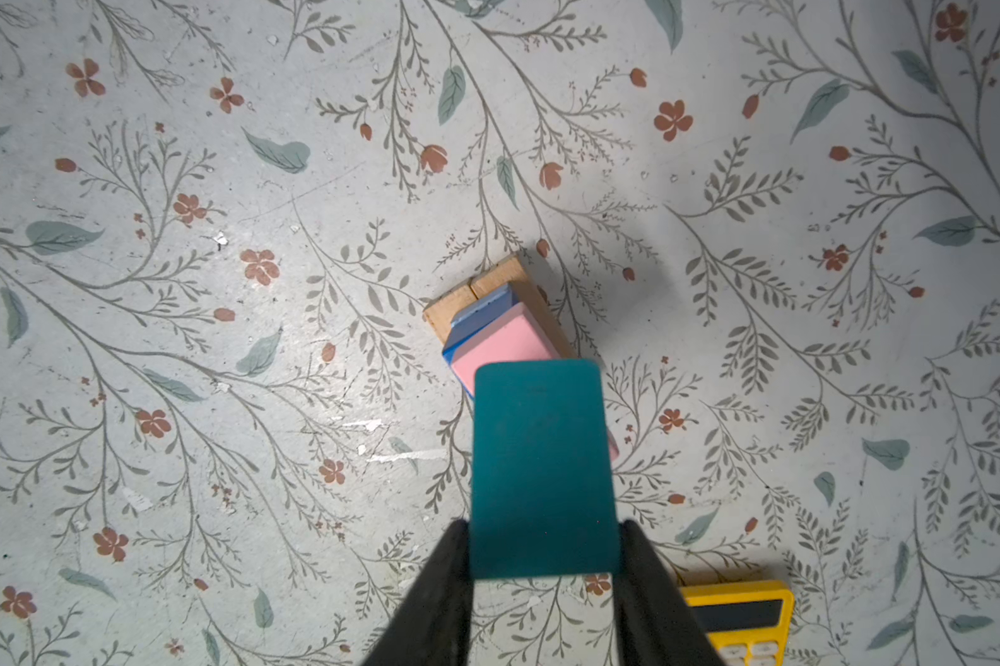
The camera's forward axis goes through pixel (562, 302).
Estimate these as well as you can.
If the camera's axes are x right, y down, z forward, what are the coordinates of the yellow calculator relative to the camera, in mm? (113, 168, 244)
